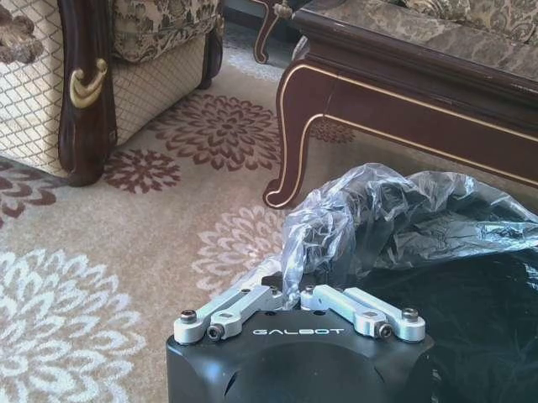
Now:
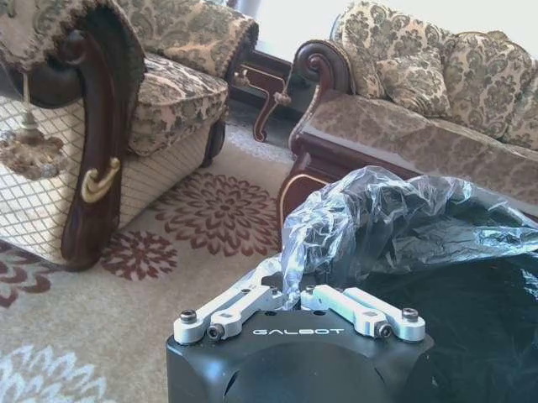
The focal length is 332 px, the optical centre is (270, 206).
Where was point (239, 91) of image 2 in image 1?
[235, 11]
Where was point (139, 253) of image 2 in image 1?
[142, 169]
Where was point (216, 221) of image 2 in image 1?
[218, 138]
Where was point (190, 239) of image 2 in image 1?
[192, 156]
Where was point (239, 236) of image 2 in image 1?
[243, 152]
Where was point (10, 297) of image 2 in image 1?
[17, 209]
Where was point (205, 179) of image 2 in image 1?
[205, 100]
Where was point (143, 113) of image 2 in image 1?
[125, 8]
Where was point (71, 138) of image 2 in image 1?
[48, 32]
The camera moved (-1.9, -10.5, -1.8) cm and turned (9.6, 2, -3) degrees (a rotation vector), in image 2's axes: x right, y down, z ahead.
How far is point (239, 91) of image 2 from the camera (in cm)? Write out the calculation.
Match in image 1: (235, 11)
Lens distortion: small
With the camera's turn undone = (235, 11) rotated by (-9.6, -2, 3) degrees = (235, 77)
Disparity in y = 77 - 91 = -14 px
Pixels from centre = 77 - 206 = -129 px
Depth = (focal length × move down - pixels from centre × move ahead) / disparity = (332 × (-10.5) - (-129) × (-1.8)) / (-14) = (-3486 - 232.2) / (-14) = -3718.2 / (-14) = 265.6 cm
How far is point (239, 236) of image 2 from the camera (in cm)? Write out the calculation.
Match in image 1: (243, 152)
Lens distortion: small
With the camera's turn undone = (243, 152) rotated by (-9.6, -2, 3) degrees = (233, 206)
Disparity in y = 206 - 236 = -30 px
Pixels from centre = 206 - 206 = 0 px
Depth = (focal length × move down - pixels from centre × move ahead) / disparity = (332 × (-10.5) - 0 × (-1.8)) / (-30) = (-3486 - 0) / (-30) = -3486 / (-30) = 116.2 cm
